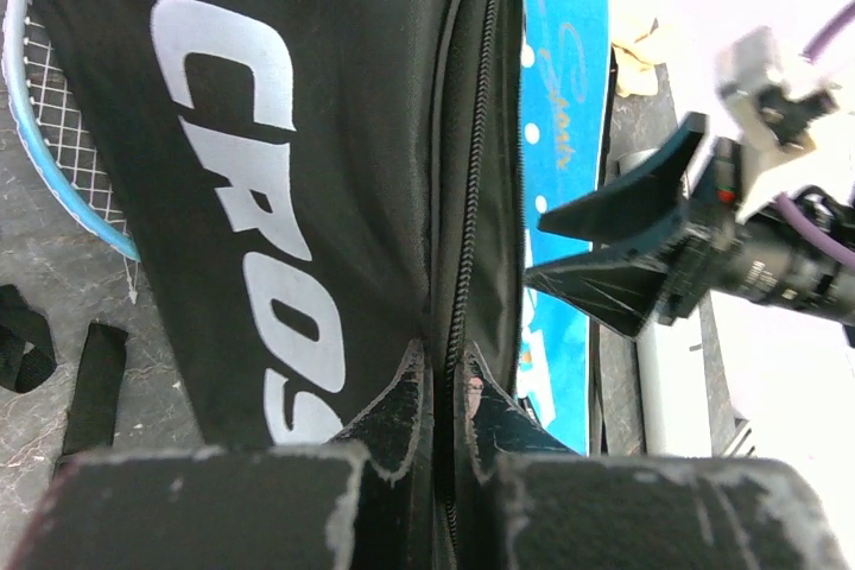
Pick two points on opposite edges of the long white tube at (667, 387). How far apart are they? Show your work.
Real size ≈ 6.5 cm
Edge pixels: (641, 390), (706, 383)
Apparent size = √((706 - 641)² + (390 - 383)²) = 65 px
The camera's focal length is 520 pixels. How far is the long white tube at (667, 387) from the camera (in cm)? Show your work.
Distance = focal length × real size / apparent size = 520 × 6.5 / 65 = 52.0 cm
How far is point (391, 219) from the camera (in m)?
0.13
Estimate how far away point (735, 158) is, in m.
0.26
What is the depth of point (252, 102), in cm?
15.7
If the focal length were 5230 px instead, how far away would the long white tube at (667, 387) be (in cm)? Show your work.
Distance = focal length × real size / apparent size = 5230 × 6.5 / 65 = 523.0 cm
